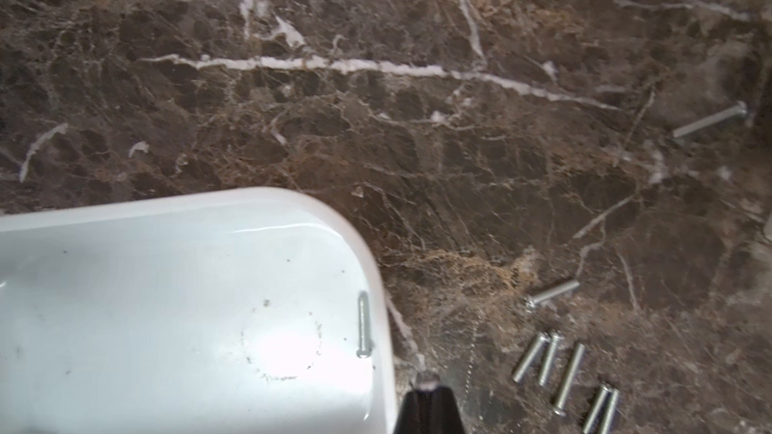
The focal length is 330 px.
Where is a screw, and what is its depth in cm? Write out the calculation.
Pixel: (561, 396)
Opposite edges: (556, 413), (580, 343)
Size in the image = √((580 − 556)² + (413 − 343)²) = 74 px
Actual size ≈ 4.3 cm
Distance = focal length × actual size / size in the image = 330 × 4.3 / 74 = 19.2 cm
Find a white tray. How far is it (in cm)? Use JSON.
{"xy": [162, 382], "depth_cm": 20.0}
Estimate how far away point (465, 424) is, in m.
0.210
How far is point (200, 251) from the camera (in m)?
0.196
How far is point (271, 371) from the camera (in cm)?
20.1
